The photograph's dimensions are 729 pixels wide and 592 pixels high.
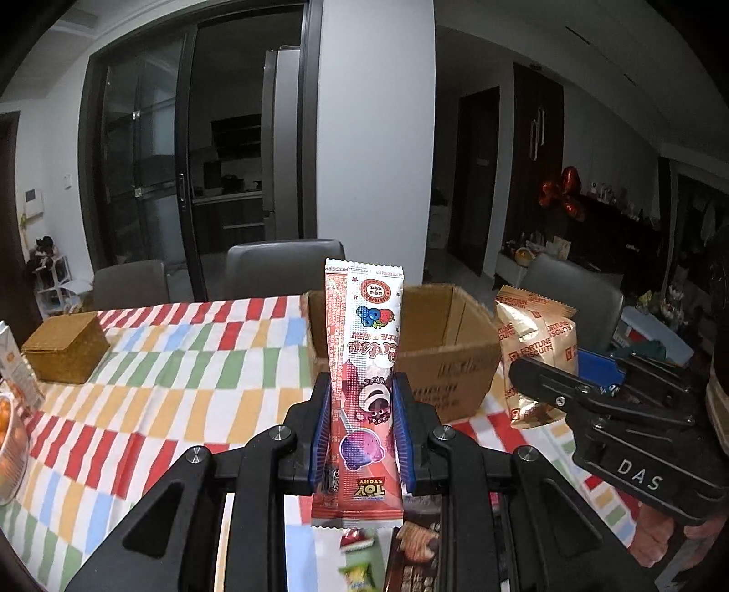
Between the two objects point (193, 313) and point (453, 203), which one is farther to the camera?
point (453, 203)

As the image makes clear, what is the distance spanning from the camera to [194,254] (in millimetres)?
1405

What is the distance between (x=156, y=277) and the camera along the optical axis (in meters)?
0.674

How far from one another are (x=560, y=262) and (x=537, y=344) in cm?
81.5

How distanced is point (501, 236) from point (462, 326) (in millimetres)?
2411

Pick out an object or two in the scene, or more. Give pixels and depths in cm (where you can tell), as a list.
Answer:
- biscuit bag (538, 345): 12.6 cm
- open cardboard box (450, 345)
- fruit bowl (6, 450)
- gold box (63, 345)
- carton (14, 359)

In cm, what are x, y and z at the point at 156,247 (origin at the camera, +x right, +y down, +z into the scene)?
(-126.3, -38.2, 136.1)

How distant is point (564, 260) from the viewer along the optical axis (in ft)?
2.354

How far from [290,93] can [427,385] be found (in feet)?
5.095

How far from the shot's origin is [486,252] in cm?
269.4

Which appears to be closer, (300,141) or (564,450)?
(564,450)

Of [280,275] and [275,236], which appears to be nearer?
[280,275]

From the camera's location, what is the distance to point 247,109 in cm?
249.6

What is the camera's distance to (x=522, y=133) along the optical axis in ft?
6.012

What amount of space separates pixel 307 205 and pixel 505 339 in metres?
1.330

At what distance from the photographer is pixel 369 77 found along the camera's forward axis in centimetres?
101.7

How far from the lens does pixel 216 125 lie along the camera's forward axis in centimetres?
256.0

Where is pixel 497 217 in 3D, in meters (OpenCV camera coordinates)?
(1.336, -0.904, 2.419)
